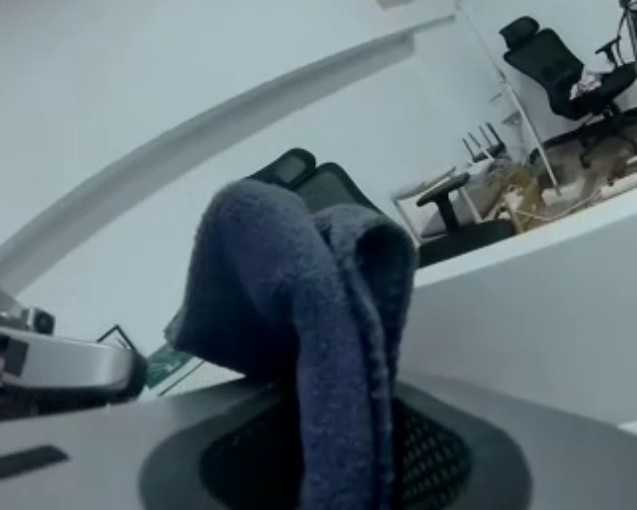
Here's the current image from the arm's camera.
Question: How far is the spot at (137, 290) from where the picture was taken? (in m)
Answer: 1.21

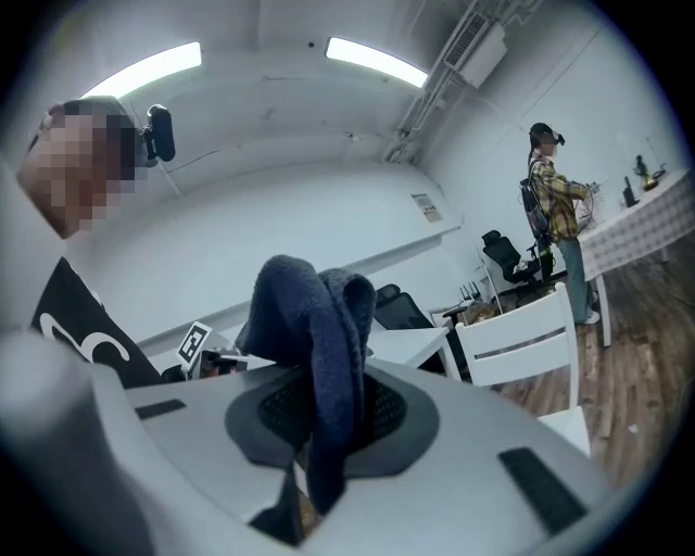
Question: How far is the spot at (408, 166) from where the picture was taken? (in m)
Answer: 2.66

